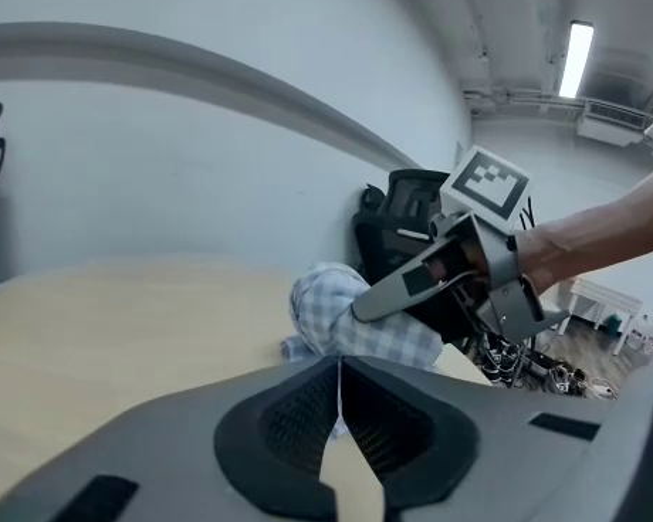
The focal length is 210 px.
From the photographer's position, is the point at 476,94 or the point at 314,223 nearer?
the point at 314,223

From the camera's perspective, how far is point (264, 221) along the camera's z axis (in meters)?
1.120

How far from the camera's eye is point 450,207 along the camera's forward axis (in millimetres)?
162

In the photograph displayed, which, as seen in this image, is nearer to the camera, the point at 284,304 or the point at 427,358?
the point at 427,358

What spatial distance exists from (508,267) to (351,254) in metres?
1.605

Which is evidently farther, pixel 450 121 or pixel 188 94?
pixel 450 121

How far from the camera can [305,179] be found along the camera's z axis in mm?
1215

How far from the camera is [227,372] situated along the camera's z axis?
0.237 meters

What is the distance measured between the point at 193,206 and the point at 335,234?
947 mm

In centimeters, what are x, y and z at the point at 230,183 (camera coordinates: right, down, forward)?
(-45.1, -35.8, 92.8)

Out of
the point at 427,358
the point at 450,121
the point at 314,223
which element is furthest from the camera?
the point at 450,121

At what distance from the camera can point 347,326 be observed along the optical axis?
0.586 ft

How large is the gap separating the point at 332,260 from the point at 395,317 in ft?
4.662

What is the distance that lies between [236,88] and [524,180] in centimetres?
113.3

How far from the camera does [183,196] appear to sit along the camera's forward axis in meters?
0.803

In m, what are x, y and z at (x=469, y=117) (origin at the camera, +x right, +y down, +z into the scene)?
(2.403, -2.447, 2.772)

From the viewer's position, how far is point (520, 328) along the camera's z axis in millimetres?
126

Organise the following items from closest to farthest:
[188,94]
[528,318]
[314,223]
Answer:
1. [528,318]
2. [188,94]
3. [314,223]

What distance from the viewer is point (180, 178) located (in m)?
0.770

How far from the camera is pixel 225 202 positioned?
0.937 meters

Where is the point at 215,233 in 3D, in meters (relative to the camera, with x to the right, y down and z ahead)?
(-0.524, -0.127, 0.947)

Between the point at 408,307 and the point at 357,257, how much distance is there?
1652 millimetres

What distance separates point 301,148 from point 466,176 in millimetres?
1165
